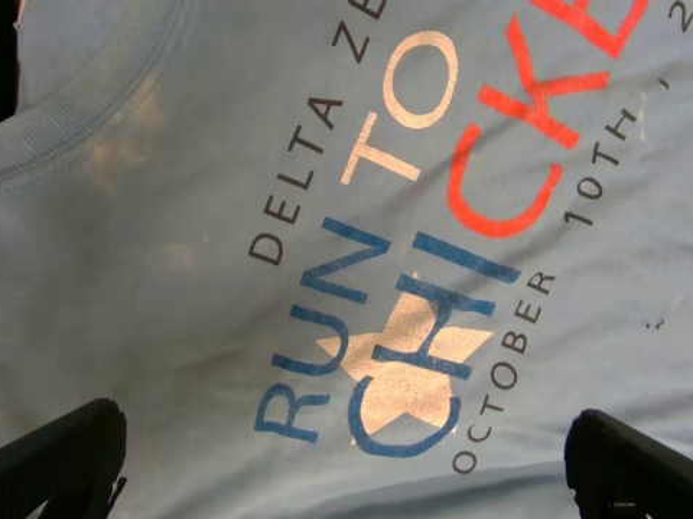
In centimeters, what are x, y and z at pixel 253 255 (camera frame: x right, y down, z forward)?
(-4.0, -0.2, 20.1)

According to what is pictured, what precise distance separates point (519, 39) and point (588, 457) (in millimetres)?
177

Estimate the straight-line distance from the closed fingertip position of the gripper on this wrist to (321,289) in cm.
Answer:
11.8

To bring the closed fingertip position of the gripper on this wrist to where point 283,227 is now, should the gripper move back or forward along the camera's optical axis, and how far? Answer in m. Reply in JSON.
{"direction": "forward", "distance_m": 0.106}

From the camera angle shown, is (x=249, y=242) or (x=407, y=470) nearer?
(x=249, y=242)

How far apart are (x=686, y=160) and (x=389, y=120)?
0.15 meters

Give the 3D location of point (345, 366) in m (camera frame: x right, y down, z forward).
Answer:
(0.000, 0.051, 0.222)

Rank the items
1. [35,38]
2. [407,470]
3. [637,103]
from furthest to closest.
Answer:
[407,470] → [637,103] → [35,38]

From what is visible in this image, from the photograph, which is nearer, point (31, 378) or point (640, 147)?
point (31, 378)

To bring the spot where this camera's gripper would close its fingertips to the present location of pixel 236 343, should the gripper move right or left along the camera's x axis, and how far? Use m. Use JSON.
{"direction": "left", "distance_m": 0.049}

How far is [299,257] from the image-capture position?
0.20 metres

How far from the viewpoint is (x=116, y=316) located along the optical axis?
196 millimetres

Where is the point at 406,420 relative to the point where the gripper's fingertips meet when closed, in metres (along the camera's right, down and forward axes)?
(0.031, 0.047, 0.140)

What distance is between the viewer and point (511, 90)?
20.5cm

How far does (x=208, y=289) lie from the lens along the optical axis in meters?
0.20

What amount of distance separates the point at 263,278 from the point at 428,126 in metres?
0.10

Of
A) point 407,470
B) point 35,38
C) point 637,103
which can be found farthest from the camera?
point 407,470

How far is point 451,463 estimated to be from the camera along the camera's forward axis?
0.810ft

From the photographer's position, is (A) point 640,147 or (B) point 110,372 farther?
(A) point 640,147

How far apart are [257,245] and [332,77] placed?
0.250ft

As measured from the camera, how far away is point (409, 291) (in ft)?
0.72

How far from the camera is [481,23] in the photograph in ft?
0.64

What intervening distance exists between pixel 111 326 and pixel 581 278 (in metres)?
0.22

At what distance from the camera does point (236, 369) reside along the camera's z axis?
0.696 feet

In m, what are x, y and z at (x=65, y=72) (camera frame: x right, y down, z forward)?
(-0.104, -0.069, 0.172)

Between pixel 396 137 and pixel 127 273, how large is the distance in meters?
0.13

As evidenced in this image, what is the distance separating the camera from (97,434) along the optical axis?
0.281 feet
